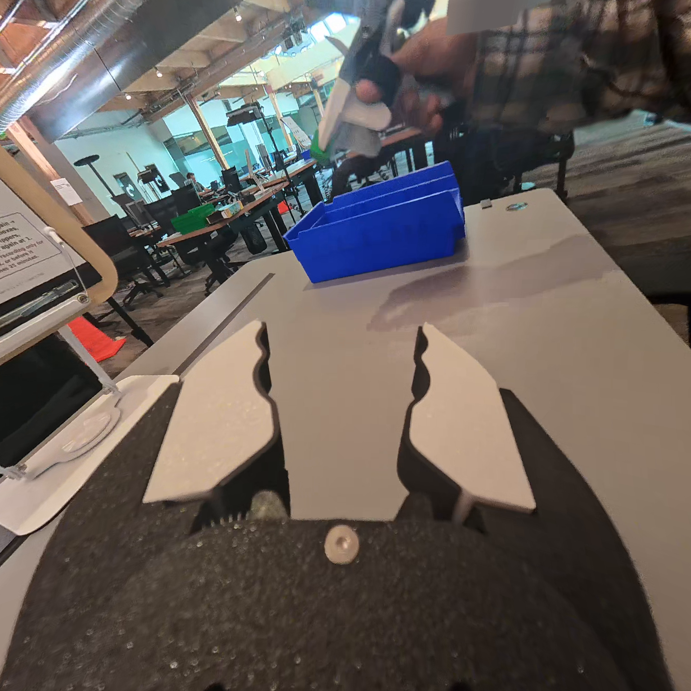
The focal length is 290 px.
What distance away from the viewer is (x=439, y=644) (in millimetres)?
40

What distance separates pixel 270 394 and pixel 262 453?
0.944ft

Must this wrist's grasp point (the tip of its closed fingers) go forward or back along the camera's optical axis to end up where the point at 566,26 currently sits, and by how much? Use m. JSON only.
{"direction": "forward", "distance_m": 0.091}

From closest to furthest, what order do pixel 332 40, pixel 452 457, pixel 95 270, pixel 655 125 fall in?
1. pixel 452 457
2. pixel 95 270
3. pixel 332 40
4. pixel 655 125

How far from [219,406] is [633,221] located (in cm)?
243.3

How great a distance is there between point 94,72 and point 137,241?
103.74 inches

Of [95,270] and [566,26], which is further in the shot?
[95,270]

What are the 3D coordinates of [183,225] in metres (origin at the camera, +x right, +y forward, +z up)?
(-1.273, 2.270, 0.937)

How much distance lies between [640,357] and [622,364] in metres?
0.01

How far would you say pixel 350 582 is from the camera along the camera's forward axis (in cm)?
4.5

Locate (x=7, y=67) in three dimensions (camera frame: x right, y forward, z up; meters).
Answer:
(-4.299, 3.690, 3.539)

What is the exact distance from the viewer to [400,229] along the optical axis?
45.1 cm

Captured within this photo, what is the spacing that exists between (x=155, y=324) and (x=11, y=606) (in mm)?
3374

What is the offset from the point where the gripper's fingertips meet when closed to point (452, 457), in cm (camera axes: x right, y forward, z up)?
(2.6, -7.5, -3.6)

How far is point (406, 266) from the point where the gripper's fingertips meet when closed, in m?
0.39

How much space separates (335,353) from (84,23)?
5.40 m

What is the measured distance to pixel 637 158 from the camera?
2321mm

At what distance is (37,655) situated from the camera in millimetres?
41

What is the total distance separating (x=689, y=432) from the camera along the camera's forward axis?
7.10 inches

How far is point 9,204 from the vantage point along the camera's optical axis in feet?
1.09

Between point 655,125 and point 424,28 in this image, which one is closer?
point 424,28

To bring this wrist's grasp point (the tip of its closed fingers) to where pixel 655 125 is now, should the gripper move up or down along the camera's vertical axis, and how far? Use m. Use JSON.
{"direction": "up", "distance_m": 2.104}

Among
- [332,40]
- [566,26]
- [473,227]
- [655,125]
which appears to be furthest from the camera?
[655,125]

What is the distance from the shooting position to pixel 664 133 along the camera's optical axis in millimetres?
2543

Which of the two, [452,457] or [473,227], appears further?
[473,227]

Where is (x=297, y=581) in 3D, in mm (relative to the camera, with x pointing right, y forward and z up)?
(-8, 45, -37)

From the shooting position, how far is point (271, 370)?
0.38 m
